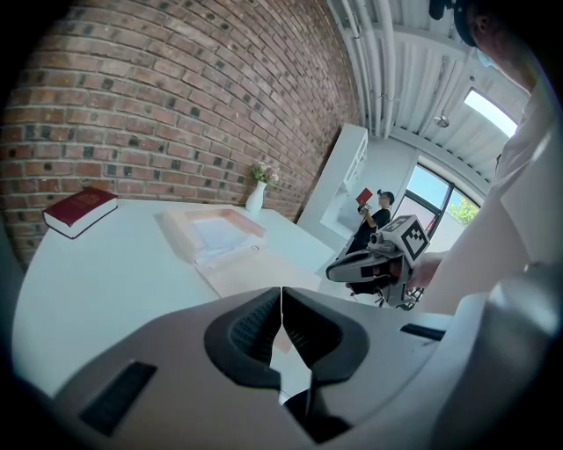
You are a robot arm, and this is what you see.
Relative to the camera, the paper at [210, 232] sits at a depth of 19.2 inches.
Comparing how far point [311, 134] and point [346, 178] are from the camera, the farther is point [346, 178].
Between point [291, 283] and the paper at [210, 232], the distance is 14.3 inches.
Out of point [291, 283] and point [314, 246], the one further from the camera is point [314, 246].
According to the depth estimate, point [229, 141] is 24.8 inches from the camera.
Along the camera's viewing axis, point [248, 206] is 36.0 inches out.
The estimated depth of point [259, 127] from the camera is 28.2 inches.
